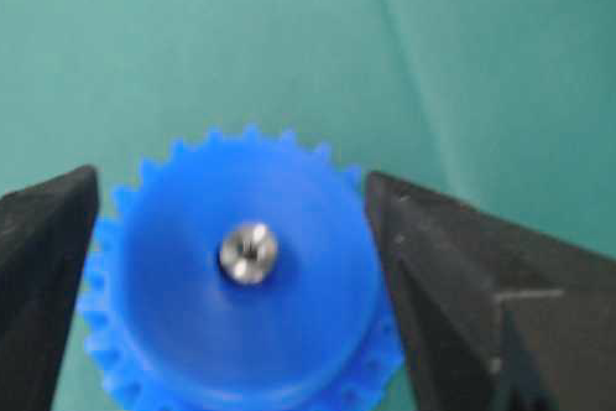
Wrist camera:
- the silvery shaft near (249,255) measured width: 1.2cm
